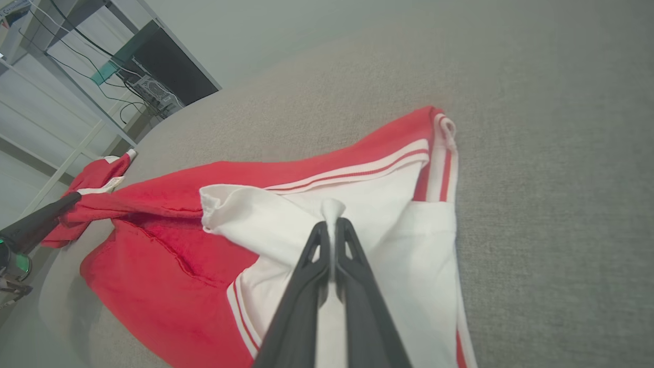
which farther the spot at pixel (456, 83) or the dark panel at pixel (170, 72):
The dark panel at pixel (170, 72)
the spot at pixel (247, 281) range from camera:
16.3 centimeters
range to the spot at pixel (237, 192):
17.5 centimeters
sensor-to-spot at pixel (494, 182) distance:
13.6 centimeters
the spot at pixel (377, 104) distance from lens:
22.1 centimeters
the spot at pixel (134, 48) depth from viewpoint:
135.7 centimeters
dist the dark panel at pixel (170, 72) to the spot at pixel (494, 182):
181.5 centimeters
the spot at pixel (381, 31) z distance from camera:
31.3 centimeters
